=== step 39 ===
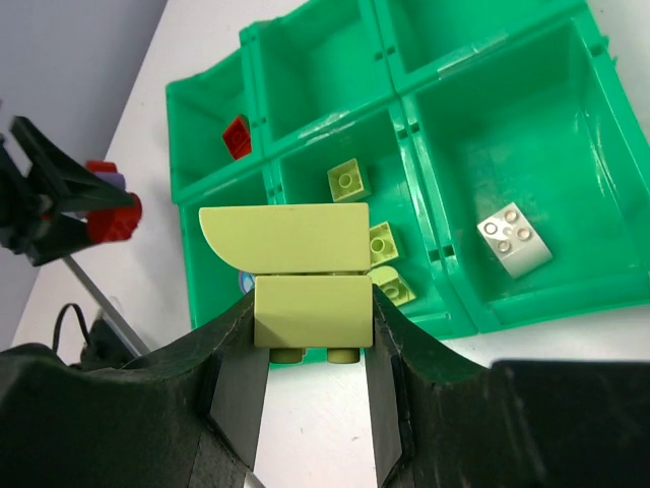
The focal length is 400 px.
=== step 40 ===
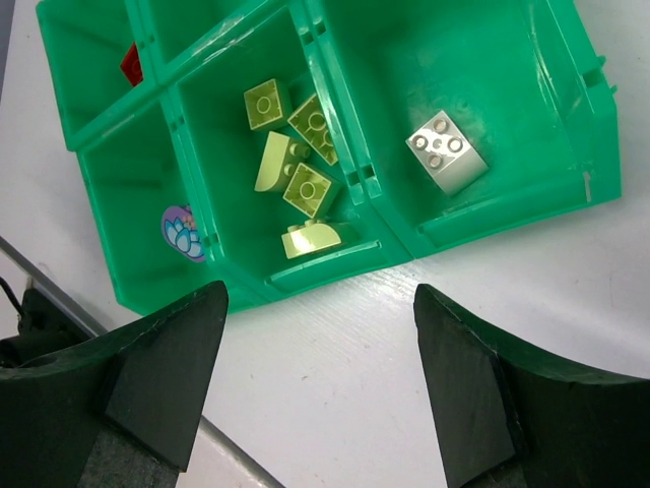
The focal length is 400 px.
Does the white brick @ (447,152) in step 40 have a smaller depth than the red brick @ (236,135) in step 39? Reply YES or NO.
YES
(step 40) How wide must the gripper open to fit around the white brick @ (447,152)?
3.2 cm
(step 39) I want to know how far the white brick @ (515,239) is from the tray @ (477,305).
6.2 cm
